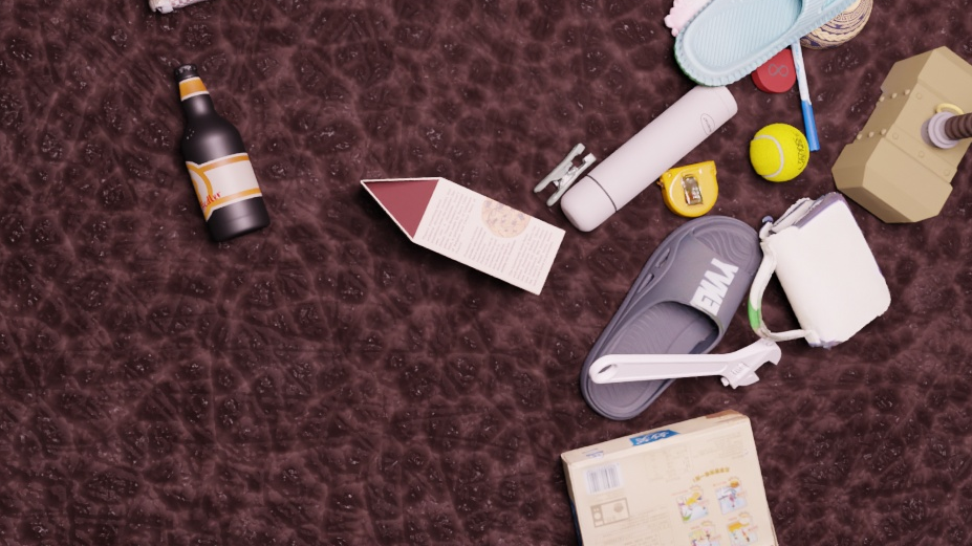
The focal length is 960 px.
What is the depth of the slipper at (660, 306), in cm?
104.5
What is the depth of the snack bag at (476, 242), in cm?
100.0
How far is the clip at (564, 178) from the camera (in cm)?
106.2
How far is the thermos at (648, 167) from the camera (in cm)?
106.3
